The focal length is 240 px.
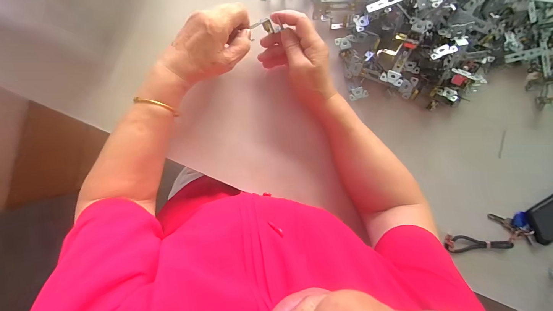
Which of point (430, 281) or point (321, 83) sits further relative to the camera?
point (321, 83)

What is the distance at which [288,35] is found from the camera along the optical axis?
0.36 metres

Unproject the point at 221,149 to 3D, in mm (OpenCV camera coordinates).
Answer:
(-97, -11, 425)

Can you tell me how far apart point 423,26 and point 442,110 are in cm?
16.0

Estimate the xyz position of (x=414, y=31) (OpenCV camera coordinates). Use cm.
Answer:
(21.4, -19.2, 37.3)

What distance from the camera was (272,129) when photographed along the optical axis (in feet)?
1.38

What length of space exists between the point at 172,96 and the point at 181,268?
0.738 feet

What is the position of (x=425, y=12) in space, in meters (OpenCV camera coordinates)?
(0.227, -0.219, 0.368)

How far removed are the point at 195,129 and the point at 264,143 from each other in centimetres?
12.1

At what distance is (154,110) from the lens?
0.32 metres

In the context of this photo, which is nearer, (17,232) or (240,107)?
(240,107)

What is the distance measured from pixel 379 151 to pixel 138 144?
35.5cm

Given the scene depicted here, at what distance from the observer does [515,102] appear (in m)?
0.51

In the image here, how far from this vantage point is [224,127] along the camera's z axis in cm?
42.3

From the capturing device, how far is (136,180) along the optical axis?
343 millimetres

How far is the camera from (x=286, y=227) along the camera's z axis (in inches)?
10.93

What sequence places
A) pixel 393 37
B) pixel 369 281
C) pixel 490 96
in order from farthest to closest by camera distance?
pixel 490 96 → pixel 393 37 → pixel 369 281

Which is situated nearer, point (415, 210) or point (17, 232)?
point (415, 210)

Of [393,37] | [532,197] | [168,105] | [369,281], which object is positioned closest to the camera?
[369,281]

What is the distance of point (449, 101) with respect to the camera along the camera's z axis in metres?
0.42

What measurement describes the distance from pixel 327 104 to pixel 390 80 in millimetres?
108

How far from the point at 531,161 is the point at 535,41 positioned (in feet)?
1.14

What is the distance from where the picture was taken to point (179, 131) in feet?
1.34
